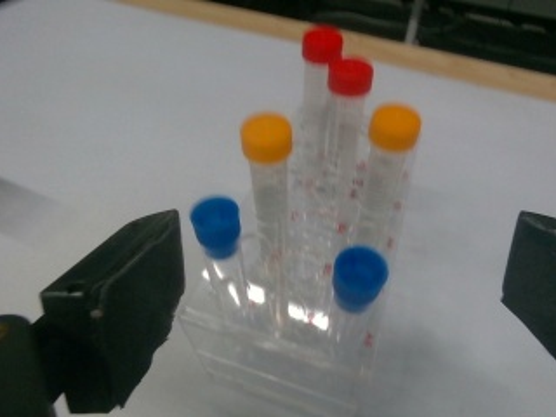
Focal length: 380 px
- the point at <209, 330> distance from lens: 6.1in
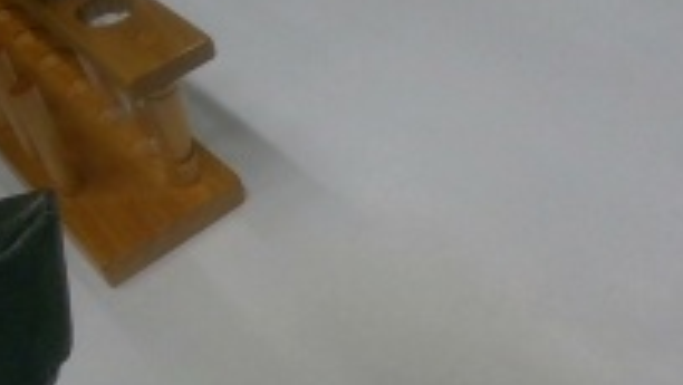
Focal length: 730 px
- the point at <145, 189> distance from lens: 12.1in
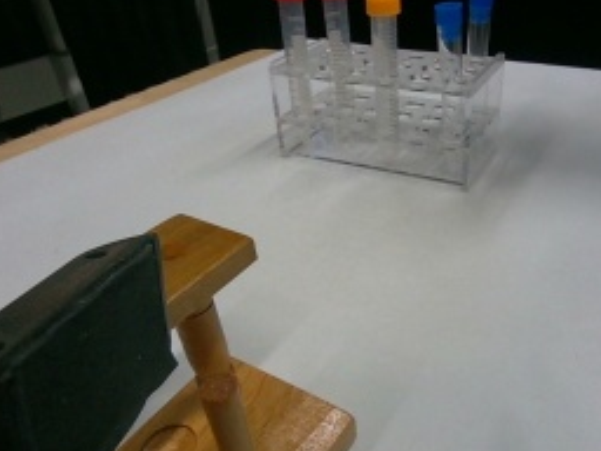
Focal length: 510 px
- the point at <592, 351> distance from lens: 8.4in
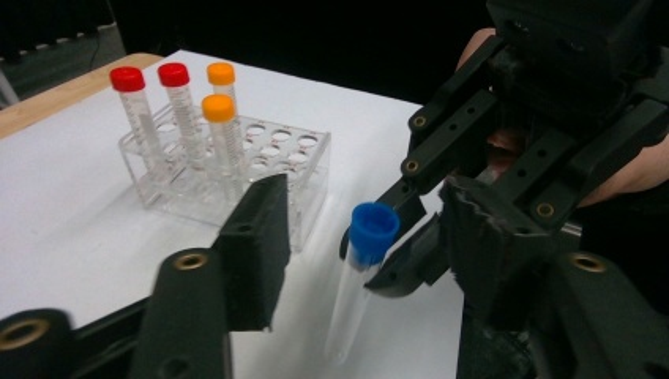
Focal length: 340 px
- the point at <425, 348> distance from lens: 9.4in
